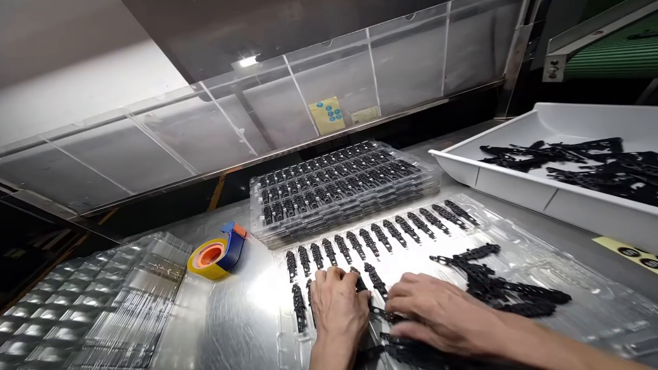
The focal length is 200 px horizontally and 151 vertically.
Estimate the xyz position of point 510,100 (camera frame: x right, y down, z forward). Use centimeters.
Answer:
(60.4, -38.0, 71.0)

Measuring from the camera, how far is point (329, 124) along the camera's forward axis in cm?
61.0

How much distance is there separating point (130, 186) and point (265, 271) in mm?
573

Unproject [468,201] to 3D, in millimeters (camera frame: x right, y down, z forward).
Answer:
(310, 48, 488)

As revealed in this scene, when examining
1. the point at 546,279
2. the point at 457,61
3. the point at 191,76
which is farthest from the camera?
the point at 457,61

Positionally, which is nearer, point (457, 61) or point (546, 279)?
point (546, 279)

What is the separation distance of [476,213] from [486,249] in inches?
3.97

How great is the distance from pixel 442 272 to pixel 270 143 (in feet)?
1.928

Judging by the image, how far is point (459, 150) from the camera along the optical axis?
57.0 cm

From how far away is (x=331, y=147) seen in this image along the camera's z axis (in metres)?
1.015

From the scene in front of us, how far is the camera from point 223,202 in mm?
2014

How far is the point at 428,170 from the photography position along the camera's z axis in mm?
511

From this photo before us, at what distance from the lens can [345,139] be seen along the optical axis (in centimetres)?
102.4

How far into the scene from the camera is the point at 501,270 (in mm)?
367

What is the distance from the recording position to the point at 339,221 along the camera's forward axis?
527 mm

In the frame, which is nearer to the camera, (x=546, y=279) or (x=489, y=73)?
(x=546, y=279)

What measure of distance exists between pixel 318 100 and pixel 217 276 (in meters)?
0.662

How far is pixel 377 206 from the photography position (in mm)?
529

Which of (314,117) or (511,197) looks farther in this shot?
(314,117)

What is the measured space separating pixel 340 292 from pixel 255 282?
0.757ft

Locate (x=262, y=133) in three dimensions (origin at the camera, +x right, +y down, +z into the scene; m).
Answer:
(-0.202, -0.207, 0.571)

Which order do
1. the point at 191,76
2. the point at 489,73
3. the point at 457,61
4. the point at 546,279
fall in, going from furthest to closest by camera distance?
1. the point at 489,73
2. the point at 457,61
3. the point at 191,76
4. the point at 546,279

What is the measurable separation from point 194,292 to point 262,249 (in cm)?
23.9
